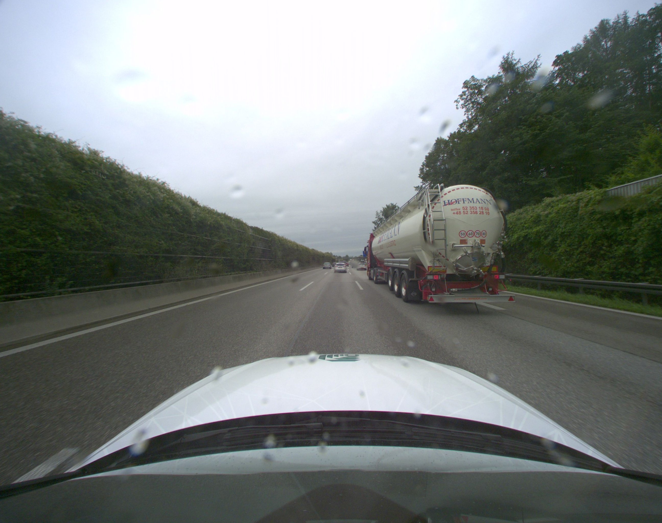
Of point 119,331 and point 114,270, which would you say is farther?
point 114,270

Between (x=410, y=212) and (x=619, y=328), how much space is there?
606 centimetres

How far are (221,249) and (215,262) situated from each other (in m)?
1.27

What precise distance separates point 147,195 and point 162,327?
18.3 feet

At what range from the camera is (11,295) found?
17.8 ft

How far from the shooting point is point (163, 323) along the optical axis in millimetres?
6371

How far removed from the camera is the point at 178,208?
34.6ft

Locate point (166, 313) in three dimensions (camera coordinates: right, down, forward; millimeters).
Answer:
(-5265, 1648, 7693)

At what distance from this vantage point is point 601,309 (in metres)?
7.53

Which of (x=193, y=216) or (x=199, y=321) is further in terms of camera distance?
(x=193, y=216)

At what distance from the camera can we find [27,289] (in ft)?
18.7

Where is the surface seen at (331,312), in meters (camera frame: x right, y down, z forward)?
(-0.14, 1.58, 7.59)

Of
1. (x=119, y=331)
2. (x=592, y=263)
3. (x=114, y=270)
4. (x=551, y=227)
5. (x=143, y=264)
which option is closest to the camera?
(x=119, y=331)

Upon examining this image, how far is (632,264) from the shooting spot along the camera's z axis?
947 centimetres

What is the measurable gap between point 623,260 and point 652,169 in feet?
11.8

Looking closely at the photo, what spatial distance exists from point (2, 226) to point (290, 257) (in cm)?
2877

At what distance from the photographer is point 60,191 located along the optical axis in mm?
6409

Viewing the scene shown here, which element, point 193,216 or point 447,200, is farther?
point 193,216

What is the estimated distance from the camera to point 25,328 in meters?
5.03

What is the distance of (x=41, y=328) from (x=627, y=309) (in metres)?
15.3

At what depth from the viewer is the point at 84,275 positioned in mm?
6928

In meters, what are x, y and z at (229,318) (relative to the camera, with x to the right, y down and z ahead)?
(-3.03, 1.63, 7.08)

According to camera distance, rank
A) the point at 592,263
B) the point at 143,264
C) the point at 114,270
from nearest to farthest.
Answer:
the point at 114,270 < the point at 143,264 < the point at 592,263
